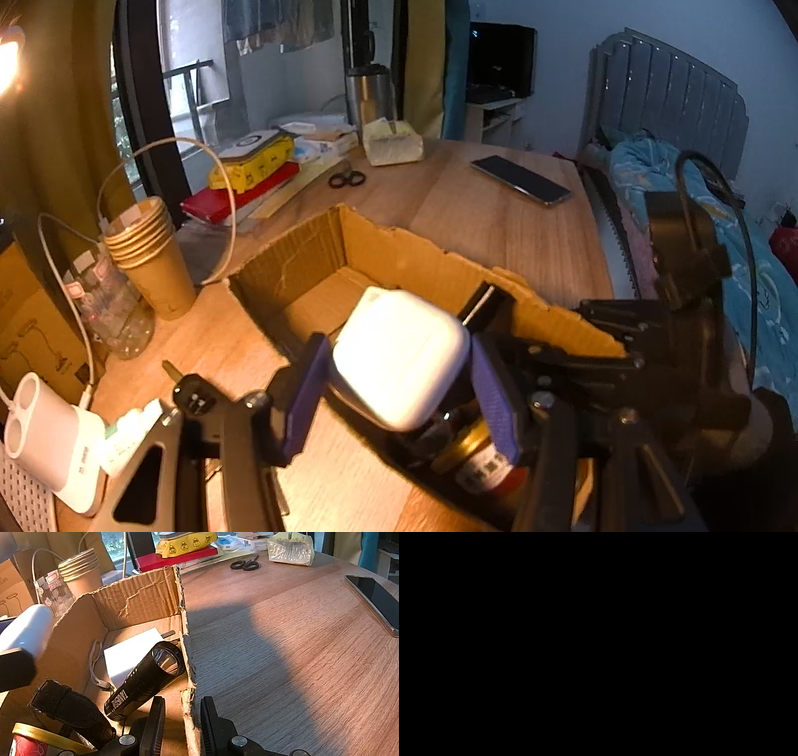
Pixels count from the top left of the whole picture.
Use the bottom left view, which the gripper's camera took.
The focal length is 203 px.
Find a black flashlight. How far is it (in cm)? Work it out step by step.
Position in the image: (146, 680)
Edge pixels: (131, 671), (156, 694)
Apparent span = √((156 - 131)² + (694 - 671)²) = 34 px
Real span ≈ 1.9 cm
Distance = focal length · real span / apparent span = 203 · 1.9 / 34 = 11.3 cm
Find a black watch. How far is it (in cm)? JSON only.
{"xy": [69, 710], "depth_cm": 9.8}
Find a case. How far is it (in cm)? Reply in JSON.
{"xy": [27, 627], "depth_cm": 8.1}
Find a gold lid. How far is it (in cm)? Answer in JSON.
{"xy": [42, 735], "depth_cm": 7.6}
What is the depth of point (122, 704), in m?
0.126
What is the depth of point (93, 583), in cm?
31.5
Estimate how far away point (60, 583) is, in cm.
30.6
